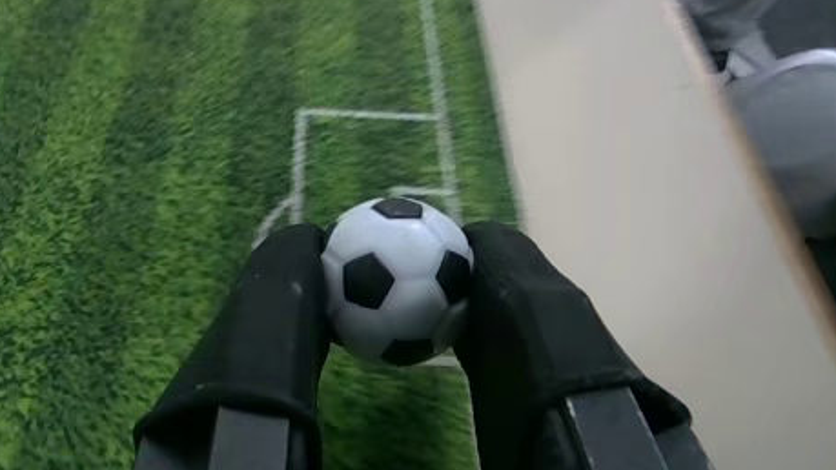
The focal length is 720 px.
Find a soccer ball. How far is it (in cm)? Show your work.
Position in the image: (397, 259)
Edges: (383, 361), (406, 199)
Apparent size = √((406 - 383)² + (361 - 199)²) = 164 px
Real size ≈ 2.1 cm
Depth = focal length × real size / apparent size = 720 × 2.1 / 164 = 9.2 cm
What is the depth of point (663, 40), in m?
0.172
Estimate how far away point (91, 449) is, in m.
0.107
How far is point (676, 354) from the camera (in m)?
0.119
